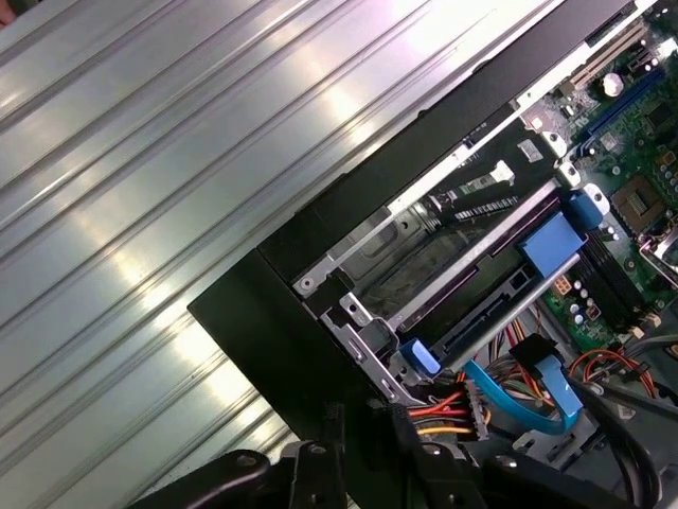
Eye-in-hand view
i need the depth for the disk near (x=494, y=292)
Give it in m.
0.197 m

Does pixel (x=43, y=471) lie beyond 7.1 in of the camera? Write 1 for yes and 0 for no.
1

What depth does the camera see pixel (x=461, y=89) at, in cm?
17.6 cm

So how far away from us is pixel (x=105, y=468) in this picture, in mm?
321 mm

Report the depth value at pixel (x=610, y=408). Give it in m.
0.284 m

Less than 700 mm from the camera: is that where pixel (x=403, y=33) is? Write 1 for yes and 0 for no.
1

